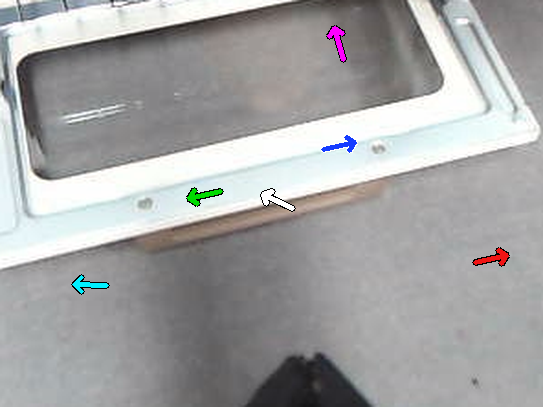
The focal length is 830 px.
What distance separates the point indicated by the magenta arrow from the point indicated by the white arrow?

160 millimeters

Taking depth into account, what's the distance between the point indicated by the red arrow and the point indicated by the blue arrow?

105 millimeters

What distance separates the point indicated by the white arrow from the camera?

410 millimeters

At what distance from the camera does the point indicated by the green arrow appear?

411 millimeters

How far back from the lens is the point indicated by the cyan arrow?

441 millimeters

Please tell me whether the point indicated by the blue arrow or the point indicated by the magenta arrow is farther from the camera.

The point indicated by the magenta arrow

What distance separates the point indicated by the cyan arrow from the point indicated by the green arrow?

83 millimeters

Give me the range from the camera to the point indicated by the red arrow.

444 millimeters

